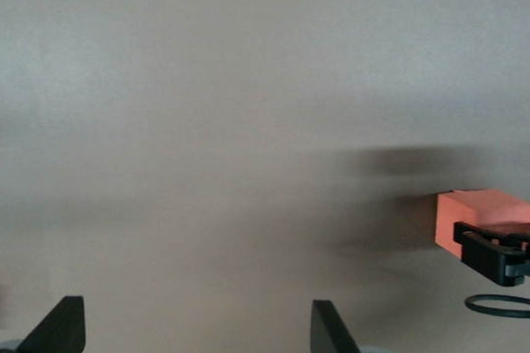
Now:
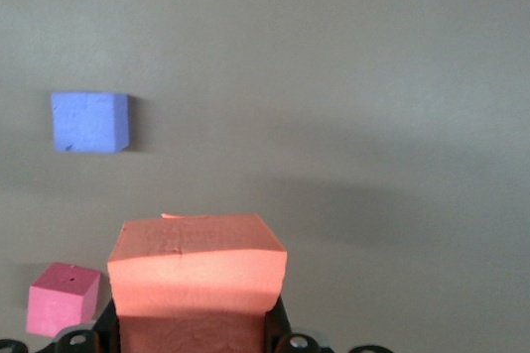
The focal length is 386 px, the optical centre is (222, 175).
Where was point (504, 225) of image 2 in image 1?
[381, 149]
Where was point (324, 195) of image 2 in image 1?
[177, 155]
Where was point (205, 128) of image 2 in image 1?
[37, 110]
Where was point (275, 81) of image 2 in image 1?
[93, 46]
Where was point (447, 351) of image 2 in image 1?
[358, 298]
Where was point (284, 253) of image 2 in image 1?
moved
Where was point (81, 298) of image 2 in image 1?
out of view
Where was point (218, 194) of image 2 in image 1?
[70, 176]
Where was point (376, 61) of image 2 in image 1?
[191, 1]
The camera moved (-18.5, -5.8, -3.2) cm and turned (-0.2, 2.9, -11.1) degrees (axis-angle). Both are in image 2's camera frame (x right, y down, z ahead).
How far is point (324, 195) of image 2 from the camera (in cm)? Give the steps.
Match in image 1: (177, 155)
Lens distortion: small
Corrected for the turn = (177, 155) rotated by (0.2, -2.9, 11.1) degrees = (162, 143)
Shift in x = 162 - 324 = -162 px
Pixels from centre = 162 - 222 = -60 px
Depth = (focal length · move right - pixels from centre · move ahead) / shift = (386 · (-18.5) - (-60) · (-3.2)) / (-162) = (-7141 - 192) / (-162) = -7333 / (-162) = 45.3 cm
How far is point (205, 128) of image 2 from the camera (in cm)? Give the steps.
Match in image 1: (37, 110)
Lens distortion: small
Corrected for the turn = (37, 110) rotated by (0.2, -2.9, 11.1) degrees = (29, 70)
Shift in x = 29 - 205 = -176 px
Pixels from centre = 29 - 222 = -193 px
Depth = (focal length · move right - pixels from centre · move ahead) / shift = (386 · (-18.5) - (-193) · (-3.2)) / (-176) = (-7141 - 617.6) / (-176) = -7758.6 / (-176) = 44.1 cm
